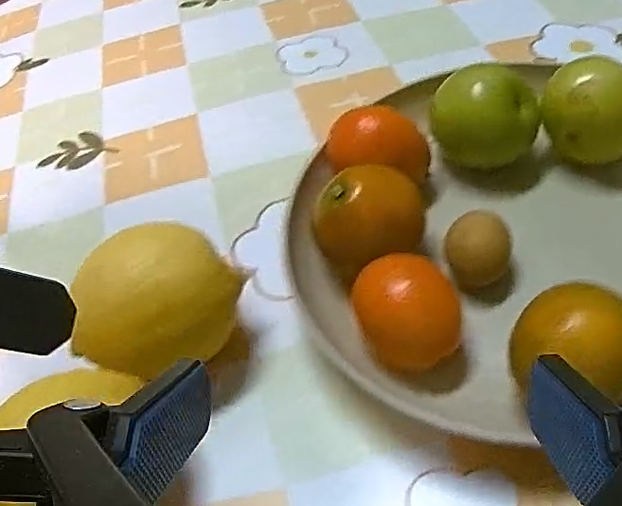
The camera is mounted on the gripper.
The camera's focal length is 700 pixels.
Could you estimate how far the checked tablecloth at (175, 73) is from the camera in m? -> 0.414m.
What's the camera's distance to the spot at (579, 165) in m? -> 0.296m.
In this picture, how far from the camera is the spot at (35, 133) in m? -> 0.397m.
Is the spot at (563, 491) less than 0.1m away from where the picture was taken? (yes/no) -> No.
From the spot at (563, 491), how far is the checked tablecloth at (175, 73) in m? -> 0.321m.
